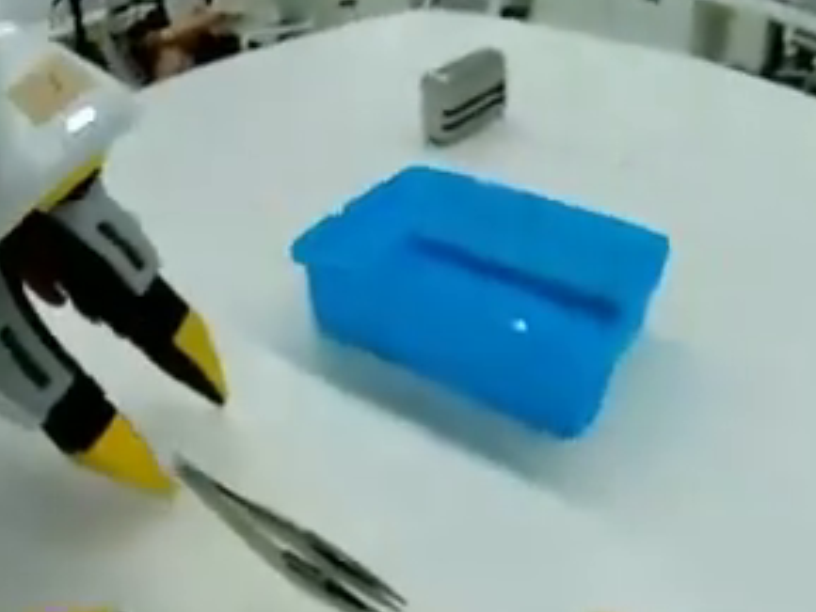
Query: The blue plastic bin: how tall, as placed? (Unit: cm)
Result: 5.3cm
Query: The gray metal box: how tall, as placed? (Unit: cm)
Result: 7.0cm
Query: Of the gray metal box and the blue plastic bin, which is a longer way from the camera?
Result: The gray metal box
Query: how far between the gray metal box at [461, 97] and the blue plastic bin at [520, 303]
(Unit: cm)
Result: 26.1cm
